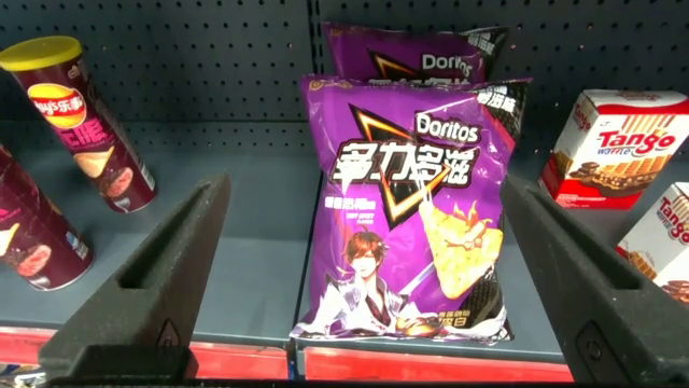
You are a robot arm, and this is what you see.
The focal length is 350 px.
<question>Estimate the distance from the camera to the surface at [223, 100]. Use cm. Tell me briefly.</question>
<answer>Somewhere near 49.4cm.</answer>
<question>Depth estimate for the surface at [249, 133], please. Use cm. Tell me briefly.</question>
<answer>52.5cm, roughly.</answer>
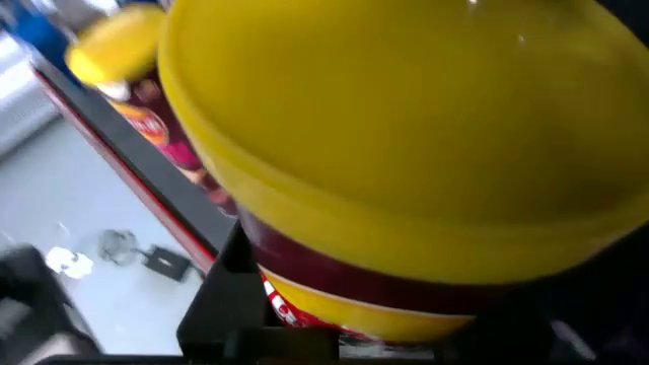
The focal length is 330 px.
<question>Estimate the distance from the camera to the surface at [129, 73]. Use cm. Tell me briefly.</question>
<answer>Somewhere near 21.8cm.</answer>
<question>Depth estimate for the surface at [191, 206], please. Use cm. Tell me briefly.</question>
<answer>41.9cm, roughly.</answer>
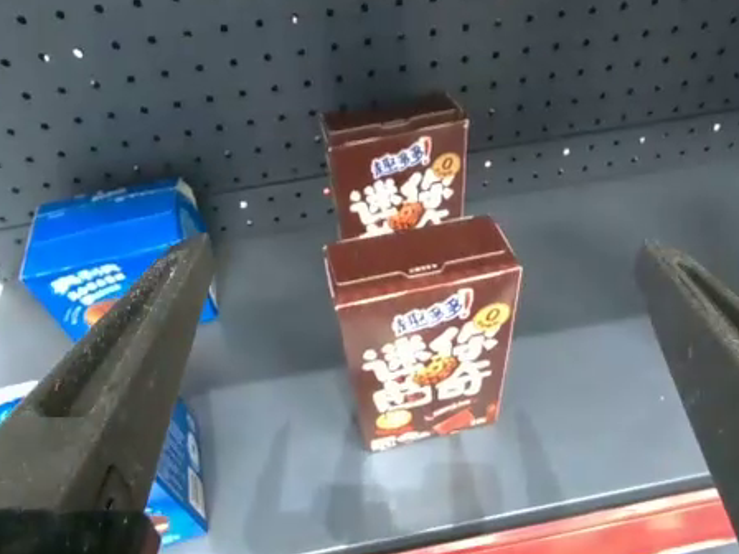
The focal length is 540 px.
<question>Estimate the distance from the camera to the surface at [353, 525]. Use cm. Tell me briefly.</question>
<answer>Somewhere near 32.3cm.</answer>
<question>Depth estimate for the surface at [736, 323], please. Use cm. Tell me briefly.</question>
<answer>9.5cm, roughly.</answer>
